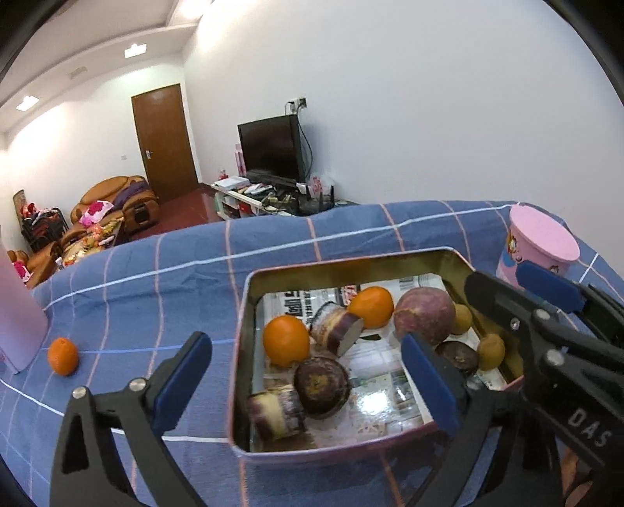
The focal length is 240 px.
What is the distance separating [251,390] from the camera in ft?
0.50

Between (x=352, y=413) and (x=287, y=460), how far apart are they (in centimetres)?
6.5

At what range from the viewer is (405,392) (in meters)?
0.14

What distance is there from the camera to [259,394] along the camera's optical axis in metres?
0.12

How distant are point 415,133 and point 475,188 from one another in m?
0.36

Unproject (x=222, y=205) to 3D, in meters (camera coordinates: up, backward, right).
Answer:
(0.595, -2.178, -0.806)

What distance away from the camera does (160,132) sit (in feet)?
9.71

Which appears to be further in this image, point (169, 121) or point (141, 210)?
point (169, 121)

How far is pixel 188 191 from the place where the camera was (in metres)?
3.76

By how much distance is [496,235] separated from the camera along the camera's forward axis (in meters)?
0.24

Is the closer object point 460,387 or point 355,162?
point 460,387

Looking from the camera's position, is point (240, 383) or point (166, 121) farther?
point (166, 121)

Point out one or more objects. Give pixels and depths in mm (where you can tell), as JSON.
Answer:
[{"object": "tall pale pink box", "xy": [15, 311]}, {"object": "pink lidded tub", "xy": [542, 241]}, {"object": "pink metal tin", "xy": [242, 335], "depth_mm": 153}, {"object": "big purple fruit", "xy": [423, 316], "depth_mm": 146}]

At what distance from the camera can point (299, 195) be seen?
137.2 cm

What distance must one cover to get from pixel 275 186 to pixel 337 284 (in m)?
1.51

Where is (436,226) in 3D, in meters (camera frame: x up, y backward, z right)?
(0.046, -0.241, 0.150)

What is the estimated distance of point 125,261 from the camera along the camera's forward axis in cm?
23.4

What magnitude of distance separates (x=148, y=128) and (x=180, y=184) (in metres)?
1.21
